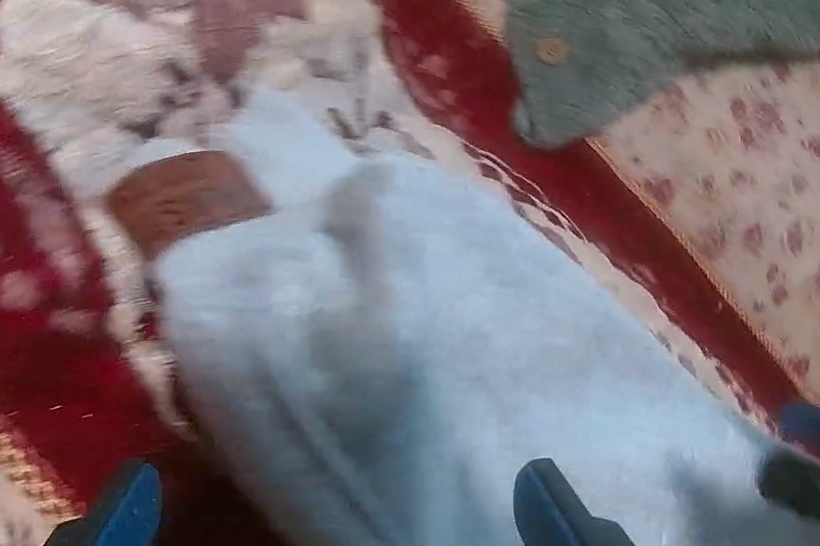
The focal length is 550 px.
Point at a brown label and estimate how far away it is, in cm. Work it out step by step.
Position in the image: (177, 196)
Edge pixels: (121, 223), (247, 173)
Size in pixels = √((247 - 121)² + (223 - 173)²) = 136 px
True size ≈ 4.4 cm
Distance from the camera = focal length × true size / size in pixels = 550 × 4.4 / 136 = 17.8 cm
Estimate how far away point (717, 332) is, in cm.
43.5
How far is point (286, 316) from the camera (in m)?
0.142
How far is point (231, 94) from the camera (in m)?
0.284
